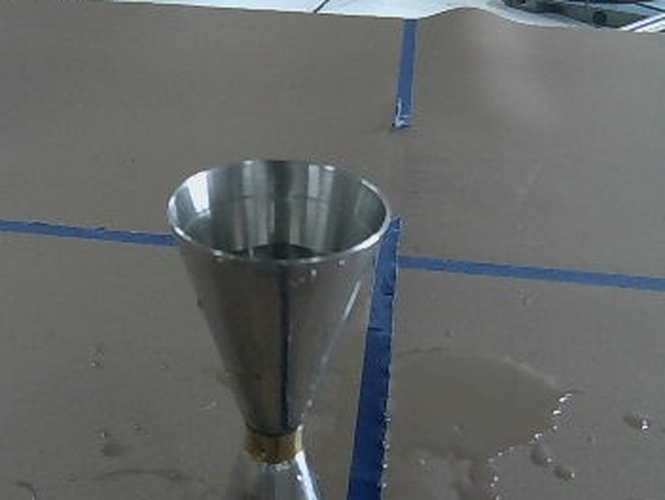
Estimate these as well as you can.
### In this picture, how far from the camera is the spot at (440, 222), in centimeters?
43.2 centimeters

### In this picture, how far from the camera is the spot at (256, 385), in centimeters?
19.3 centimeters

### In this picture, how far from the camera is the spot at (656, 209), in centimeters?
45.3 centimeters

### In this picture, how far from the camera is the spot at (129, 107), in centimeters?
54.9 centimeters

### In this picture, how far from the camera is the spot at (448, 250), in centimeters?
40.9 centimeters

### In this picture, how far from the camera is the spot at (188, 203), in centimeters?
19.4 centimeters

